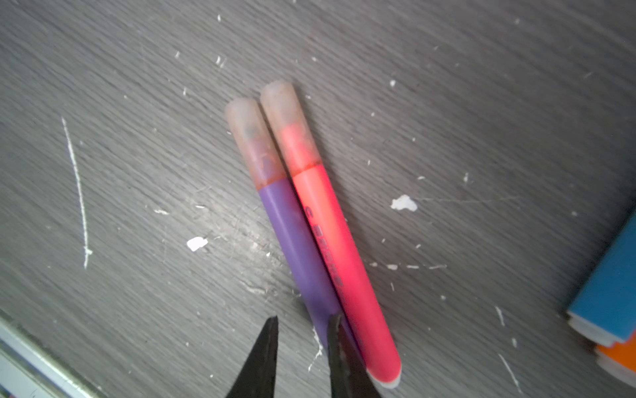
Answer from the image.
The estimated depth of the pink pen at (340, 248) from the camera is 9.3 centimeters.
Measured from the camera, the spot at (52, 206) is 12.9 centimeters away.
The camera sees the cloudy translucent cap at (254, 138) at a depth of 9.6 centimeters.
The distance of the pink pen at (340, 248) from the cloudy translucent cap at (254, 138) is about 5.7 centimeters.
The spot at (137, 248) and the spot at (381, 258) are 13.1 centimeters apart.
In camera coordinates, the spot at (408, 296) has a depth of 10.6 centimeters.
The spot at (384, 62) is at a depth of 9.6 centimeters.
